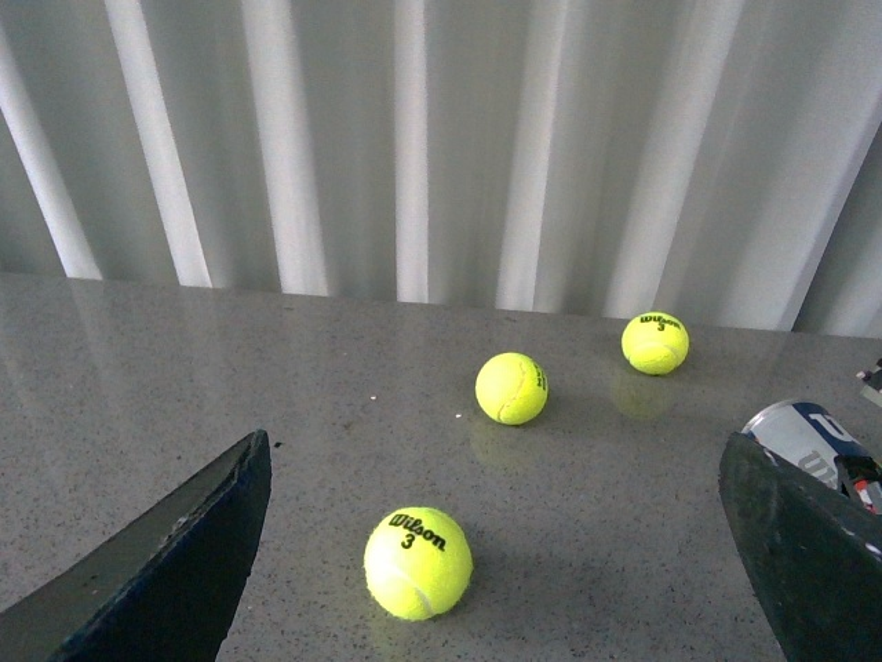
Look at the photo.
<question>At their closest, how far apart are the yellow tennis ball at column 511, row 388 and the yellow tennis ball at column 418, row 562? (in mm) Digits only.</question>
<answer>154</answer>
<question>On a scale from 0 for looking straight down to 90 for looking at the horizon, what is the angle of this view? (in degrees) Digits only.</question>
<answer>60</answer>
